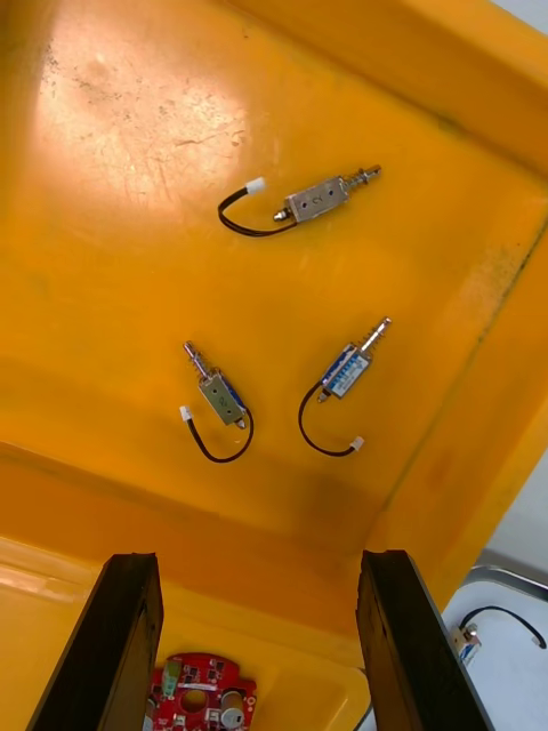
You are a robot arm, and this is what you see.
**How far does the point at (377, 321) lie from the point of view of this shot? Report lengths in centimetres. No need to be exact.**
Around 26 centimetres

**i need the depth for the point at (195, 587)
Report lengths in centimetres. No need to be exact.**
Around 23 centimetres

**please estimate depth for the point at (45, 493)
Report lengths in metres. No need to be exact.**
Around 0.25 metres

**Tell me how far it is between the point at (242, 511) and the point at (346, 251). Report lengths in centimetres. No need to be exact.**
Around 18 centimetres

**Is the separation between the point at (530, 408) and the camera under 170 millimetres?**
No

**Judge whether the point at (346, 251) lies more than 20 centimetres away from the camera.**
Yes

